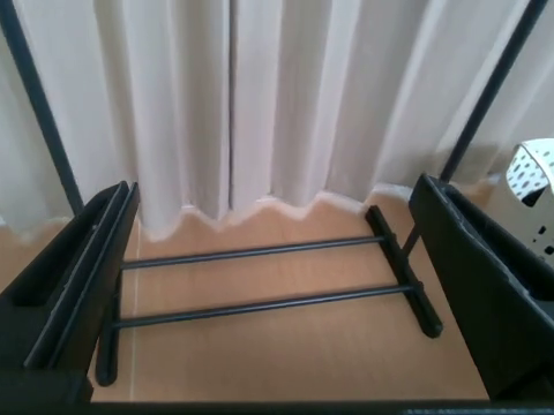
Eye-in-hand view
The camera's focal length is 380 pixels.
the point at 244,209 depth: 1115 mm.
camera-to-point at 140,54 distance: 726 mm.
farther from lens, the point at 269,255 or the point at 102,39: The point at 269,255.
the point at 103,120 observed depth: 834 mm.
the point at 127,58 camera depth: 703 mm.
